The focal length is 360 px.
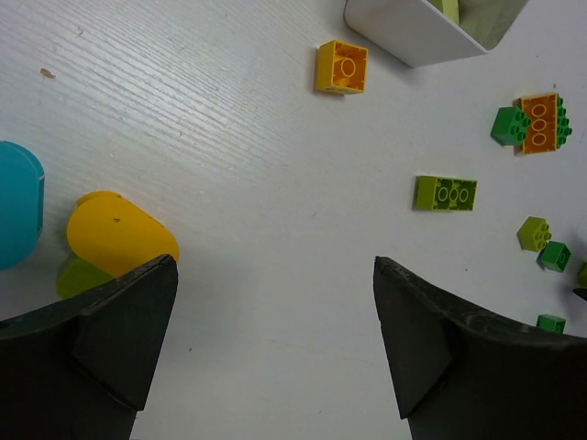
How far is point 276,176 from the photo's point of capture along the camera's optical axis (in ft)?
0.900

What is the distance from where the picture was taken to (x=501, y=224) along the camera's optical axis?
0.436 m

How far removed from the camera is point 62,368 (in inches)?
2.96

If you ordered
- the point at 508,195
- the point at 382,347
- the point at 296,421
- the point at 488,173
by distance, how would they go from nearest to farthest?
the point at 296,421, the point at 382,347, the point at 488,173, the point at 508,195

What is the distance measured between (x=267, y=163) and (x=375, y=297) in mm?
153

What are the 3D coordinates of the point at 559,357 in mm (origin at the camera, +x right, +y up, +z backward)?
(36, -18, -47)

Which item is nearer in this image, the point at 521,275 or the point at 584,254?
the point at 521,275

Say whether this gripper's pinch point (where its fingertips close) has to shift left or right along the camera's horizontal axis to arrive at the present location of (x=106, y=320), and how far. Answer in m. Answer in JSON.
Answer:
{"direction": "left", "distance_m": 0.041}

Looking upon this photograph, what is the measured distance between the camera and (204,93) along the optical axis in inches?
9.35

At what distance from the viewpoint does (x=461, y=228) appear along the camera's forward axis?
1.307ft

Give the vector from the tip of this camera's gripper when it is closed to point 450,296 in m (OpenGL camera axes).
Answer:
(0.051, -0.004, 0.050)

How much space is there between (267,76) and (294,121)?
3.8cm

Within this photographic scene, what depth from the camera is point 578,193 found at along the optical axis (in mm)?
521

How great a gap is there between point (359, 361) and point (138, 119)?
29.2 cm

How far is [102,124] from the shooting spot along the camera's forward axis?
21.2 centimetres

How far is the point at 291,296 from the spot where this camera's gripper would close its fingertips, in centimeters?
15.9

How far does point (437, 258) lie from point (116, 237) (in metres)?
0.321

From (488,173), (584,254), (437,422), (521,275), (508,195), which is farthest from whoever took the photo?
(584,254)

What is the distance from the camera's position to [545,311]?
535mm

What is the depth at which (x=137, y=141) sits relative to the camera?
22.3 cm

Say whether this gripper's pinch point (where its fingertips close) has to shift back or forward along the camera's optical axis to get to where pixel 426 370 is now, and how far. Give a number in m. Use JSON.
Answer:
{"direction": "back", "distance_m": 0.058}

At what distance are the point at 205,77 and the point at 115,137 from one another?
0.070 m

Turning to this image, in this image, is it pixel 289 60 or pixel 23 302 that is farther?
pixel 289 60

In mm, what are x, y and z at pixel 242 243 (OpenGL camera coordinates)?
(-33, -15, -271)

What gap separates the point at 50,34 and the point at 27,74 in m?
0.025

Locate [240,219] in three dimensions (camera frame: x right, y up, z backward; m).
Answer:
(-0.034, 0.003, -0.266)

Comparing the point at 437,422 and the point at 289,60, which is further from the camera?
the point at 289,60
